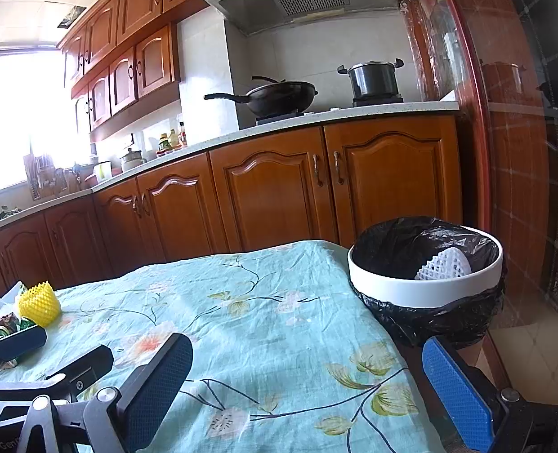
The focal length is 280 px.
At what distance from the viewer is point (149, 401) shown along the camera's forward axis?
7.0cm

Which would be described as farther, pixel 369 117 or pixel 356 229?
pixel 356 229

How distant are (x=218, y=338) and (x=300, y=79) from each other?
1.45m

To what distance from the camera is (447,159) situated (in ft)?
2.51

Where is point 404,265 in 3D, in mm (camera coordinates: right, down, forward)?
(192, 57, 390)

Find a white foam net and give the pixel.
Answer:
(446,263)

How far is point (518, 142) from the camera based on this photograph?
1.396 ft

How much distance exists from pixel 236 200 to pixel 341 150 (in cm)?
43.6

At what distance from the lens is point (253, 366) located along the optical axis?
20.6 centimetres

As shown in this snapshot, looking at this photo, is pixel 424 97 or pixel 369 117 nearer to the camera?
pixel 369 117

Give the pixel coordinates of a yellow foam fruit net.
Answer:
(39, 304)

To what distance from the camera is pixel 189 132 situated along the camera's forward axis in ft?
4.56

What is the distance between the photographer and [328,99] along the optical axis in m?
1.35

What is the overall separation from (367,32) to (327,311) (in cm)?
151.5

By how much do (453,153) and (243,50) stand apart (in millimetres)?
1236

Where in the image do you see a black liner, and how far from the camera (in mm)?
(430,324), 224 mm

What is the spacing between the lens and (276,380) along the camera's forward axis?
184 mm

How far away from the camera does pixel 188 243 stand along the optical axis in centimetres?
120.1

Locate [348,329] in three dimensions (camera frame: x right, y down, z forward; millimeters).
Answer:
(62, 92, 231)

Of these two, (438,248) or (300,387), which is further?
(438,248)
